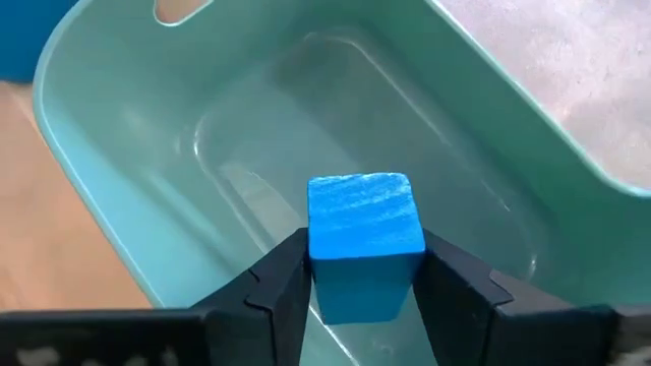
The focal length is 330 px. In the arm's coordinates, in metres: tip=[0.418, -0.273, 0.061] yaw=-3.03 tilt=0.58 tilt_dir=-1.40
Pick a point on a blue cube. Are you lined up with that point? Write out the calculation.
Blue cube: pixel (365, 239)
Where the gripper would land: (362, 240)
Error right in the image ≈ 0.000 m
Error up in the image ≈ -0.001 m
Image right, in the arm's axes = (cos(yaw), sin(yaw)) = (cos(-3.03), sin(-3.03)) = (-0.994, -0.111)
Image up, in the arm's axes = (-sin(yaw), cos(yaw)) = (0.111, -0.994)
Move = error right · image right + error up · image up = 0.000 · (-0.994, -0.111) + (-0.001) · (0.111, -0.994) = (0.000, 0.001) m
Goal = tip + move = (0.418, -0.273) + (0.000, 0.001) = (0.418, -0.272) m
Length of the move = √(0.000² + 0.001²) = 0.001 m
Lined up (within 0.02 m)? 0.001 < 0.02, so yes
